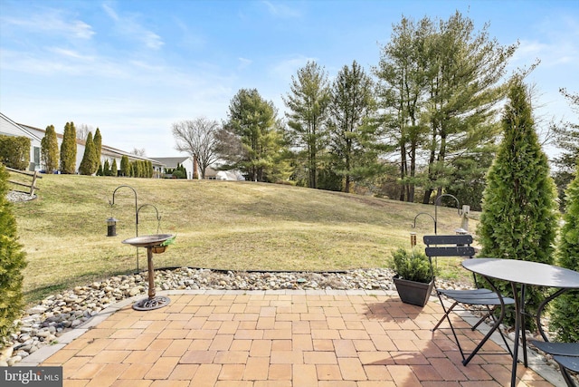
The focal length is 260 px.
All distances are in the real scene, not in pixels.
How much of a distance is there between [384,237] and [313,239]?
2583 millimetres

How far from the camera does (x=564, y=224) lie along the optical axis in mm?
2479

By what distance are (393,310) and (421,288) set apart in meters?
0.43

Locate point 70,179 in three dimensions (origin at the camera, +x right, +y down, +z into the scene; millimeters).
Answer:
(-10861, -672, 12969)

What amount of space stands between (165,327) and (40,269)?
3816 millimetres

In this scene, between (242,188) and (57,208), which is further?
(242,188)

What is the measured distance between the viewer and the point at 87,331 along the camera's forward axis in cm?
268

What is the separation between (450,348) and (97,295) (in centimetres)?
426

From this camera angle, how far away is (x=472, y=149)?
16.0m

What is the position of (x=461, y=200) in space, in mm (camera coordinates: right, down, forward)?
(12325, 518, 18734)

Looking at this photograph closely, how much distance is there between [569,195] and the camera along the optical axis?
7.94ft

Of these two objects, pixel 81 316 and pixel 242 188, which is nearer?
pixel 81 316

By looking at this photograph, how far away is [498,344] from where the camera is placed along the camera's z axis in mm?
2498

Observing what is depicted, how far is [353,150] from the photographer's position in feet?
76.3

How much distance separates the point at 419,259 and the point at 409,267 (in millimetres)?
178

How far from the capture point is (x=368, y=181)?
22.4m

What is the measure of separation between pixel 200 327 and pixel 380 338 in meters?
1.84

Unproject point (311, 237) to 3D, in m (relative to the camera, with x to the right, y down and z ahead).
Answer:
(0.63, 1.24, 7.48)

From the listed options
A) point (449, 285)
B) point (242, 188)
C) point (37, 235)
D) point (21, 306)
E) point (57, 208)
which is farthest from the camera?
point (242, 188)

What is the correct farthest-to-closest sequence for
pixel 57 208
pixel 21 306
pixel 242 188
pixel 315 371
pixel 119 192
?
pixel 242 188, pixel 119 192, pixel 57 208, pixel 21 306, pixel 315 371

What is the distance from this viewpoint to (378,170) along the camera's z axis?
1886 centimetres

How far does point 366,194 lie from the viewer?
28250 millimetres
